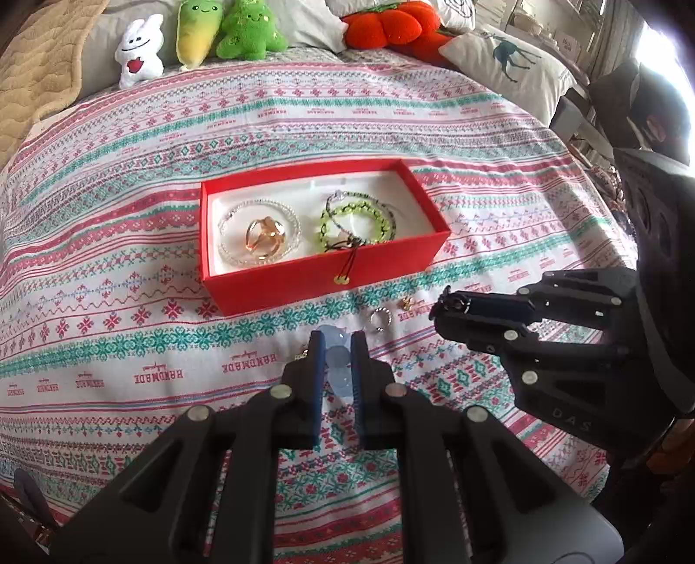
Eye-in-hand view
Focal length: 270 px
Check whether the camera can see an open red box. (Y/N) Y
in the picture how much farther away the surface at (x=123, y=191) is than the surface at (x=288, y=288)
Answer in millimetres. About 28 millimetres further away.
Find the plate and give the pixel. No plate in view, so I can't say.
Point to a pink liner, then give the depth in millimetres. There isn't a pink liner in this view.
